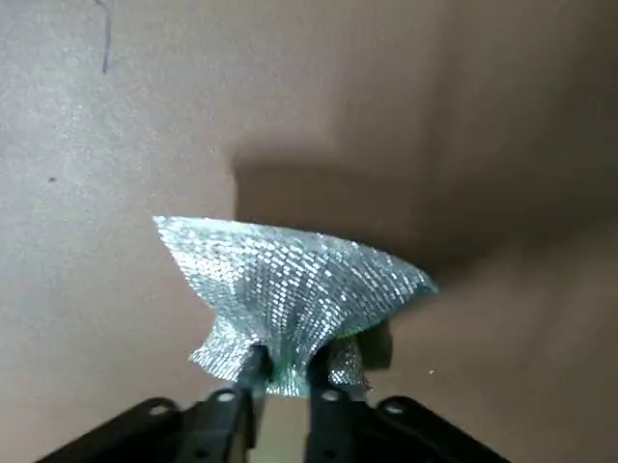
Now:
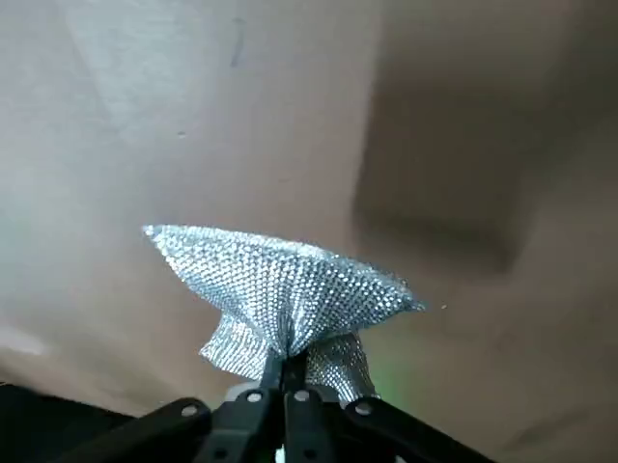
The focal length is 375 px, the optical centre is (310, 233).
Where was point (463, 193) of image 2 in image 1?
[425, 223]
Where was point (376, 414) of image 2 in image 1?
on the gripper
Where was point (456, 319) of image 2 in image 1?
[439, 391]
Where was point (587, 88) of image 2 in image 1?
[565, 57]
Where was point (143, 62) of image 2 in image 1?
out of view
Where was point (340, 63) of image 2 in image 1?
[234, 55]
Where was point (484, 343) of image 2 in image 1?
[477, 416]
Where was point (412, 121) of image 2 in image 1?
[345, 129]
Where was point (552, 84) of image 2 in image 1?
[521, 56]
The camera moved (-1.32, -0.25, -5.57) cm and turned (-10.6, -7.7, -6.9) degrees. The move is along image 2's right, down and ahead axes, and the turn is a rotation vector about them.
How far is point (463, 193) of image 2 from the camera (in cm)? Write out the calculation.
Match in image 1: (425, 223)
Lens distortion: small
With the camera's turn undone = (425, 223) rotated by (10.6, 7.7, 6.9) degrees = (491, 168)
Shift in x = 491 - 463 = 28 px
Pixels from centre = 491 - 310 = 181 px
Depth = (focal length * move right - pixels from centre * move ahead) / shift = (375 * (-1.32) - 181 * (-5.57)) / 28 = (-495 - (-1008.17)) / 28 = 513.17 / 28 = 18.3 cm
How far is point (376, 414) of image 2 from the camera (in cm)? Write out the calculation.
Match in image 1: it moves with the camera, so can't triangulate
Depth by eye ~ 9.8 cm
